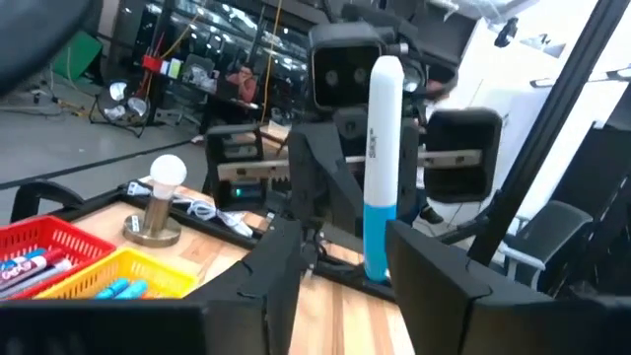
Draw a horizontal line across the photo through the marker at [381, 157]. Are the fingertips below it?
Yes.
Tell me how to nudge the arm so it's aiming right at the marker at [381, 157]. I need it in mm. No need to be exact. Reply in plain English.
You'd go 13 millimeters right and 23 millimeters up.
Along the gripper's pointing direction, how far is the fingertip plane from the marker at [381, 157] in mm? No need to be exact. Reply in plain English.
Still 18 millimeters.
